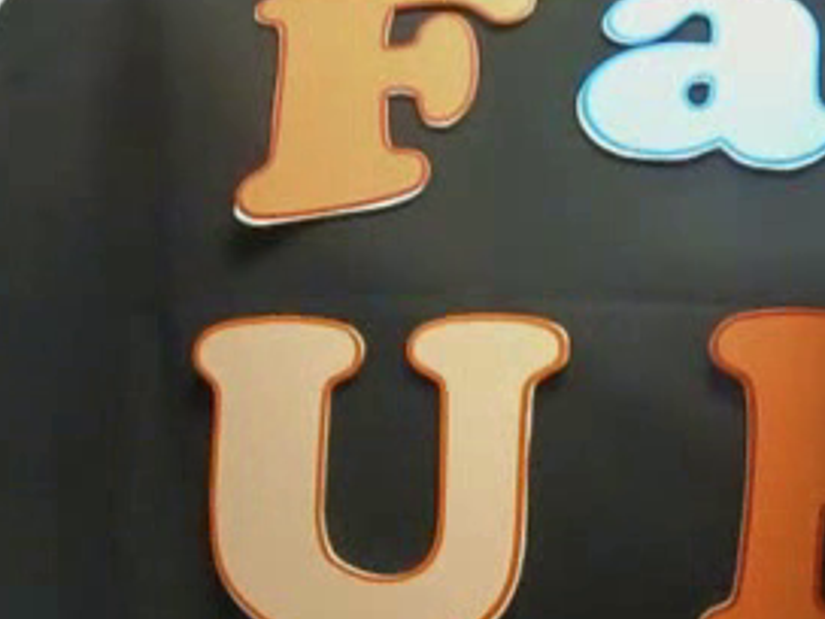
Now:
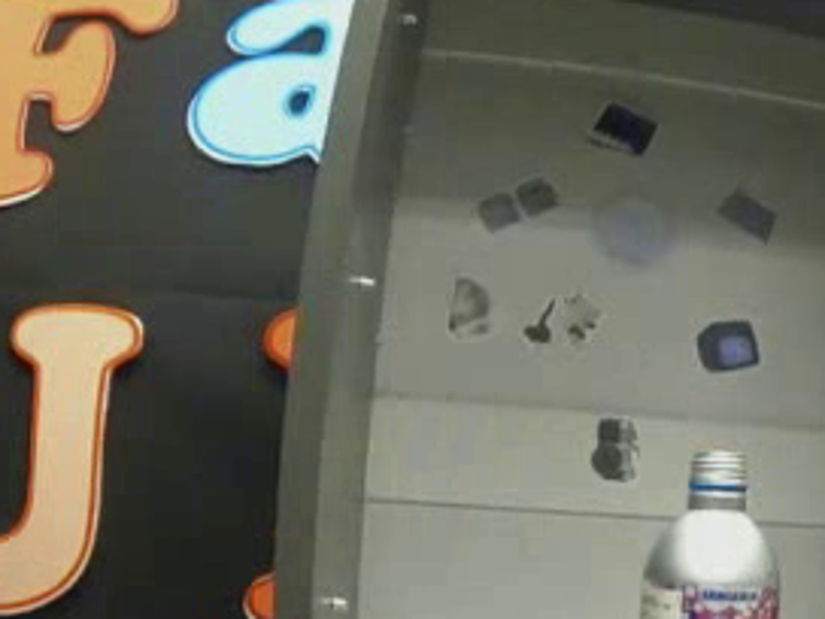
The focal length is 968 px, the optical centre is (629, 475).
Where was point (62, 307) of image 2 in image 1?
[468, 319]
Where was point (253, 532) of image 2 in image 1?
[703, 563]
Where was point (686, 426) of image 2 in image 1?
out of view
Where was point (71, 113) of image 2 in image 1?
[440, 109]
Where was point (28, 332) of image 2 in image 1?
[429, 346]
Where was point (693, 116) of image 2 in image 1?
out of view
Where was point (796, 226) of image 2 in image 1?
out of view
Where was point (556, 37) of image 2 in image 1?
out of view
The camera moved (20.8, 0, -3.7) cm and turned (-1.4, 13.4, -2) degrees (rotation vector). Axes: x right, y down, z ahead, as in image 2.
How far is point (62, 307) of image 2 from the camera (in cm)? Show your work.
In image 1: (468, 319)
Lens distortion: too large to triangulate
Estimated depth ≈ 77.6 cm
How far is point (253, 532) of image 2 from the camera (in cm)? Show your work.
In image 1: (703, 563)
Lens distortion: too large to triangulate
Estimated depth ≈ 79.6 cm
